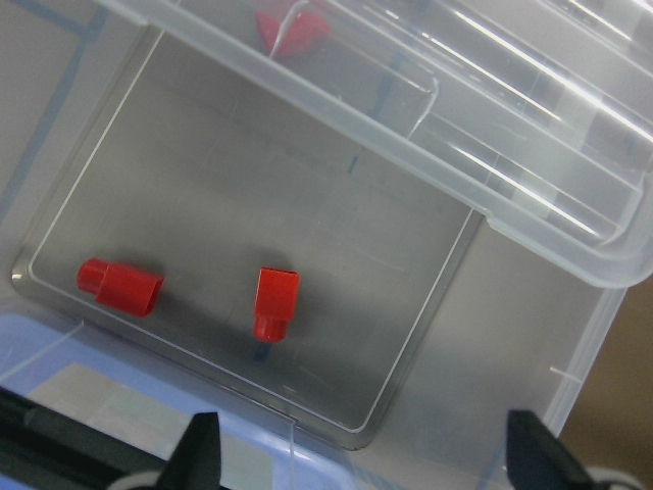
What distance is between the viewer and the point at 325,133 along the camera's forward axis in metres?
0.409

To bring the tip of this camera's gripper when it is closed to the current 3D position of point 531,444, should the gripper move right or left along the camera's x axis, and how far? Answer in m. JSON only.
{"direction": "right", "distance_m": 0.043}

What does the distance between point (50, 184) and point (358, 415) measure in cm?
32.0

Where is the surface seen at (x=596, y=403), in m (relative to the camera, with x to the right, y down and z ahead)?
(0.252, 0.151, 0.447)

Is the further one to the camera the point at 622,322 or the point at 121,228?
the point at 622,322

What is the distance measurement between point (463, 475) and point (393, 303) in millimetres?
171

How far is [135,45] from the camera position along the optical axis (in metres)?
0.386

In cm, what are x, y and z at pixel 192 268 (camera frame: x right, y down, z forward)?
(-11.5, 2.0, 39.2)

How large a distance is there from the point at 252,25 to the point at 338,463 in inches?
14.84

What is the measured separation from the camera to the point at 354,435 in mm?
412

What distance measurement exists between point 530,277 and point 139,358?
350 millimetres

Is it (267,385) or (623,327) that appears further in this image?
(623,327)

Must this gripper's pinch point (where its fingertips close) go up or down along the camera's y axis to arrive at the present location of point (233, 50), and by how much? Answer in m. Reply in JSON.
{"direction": "up", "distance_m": 0.148}

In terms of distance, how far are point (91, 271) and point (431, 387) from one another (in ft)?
0.979

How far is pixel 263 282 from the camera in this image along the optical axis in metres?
0.366

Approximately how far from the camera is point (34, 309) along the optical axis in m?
0.371

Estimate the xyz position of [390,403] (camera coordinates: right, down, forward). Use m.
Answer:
(0.053, 0.141, 0.418)

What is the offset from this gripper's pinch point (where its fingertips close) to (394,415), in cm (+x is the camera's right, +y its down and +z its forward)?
(4.4, 9.3, 25.7)

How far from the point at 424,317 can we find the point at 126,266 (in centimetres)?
25.3

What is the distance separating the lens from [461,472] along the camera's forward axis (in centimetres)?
42.8

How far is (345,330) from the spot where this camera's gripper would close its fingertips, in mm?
252

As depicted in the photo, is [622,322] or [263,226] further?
[622,322]

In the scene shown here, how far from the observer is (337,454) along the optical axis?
40.8 centimetres

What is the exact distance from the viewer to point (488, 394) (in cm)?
43.2

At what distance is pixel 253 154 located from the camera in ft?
1.311
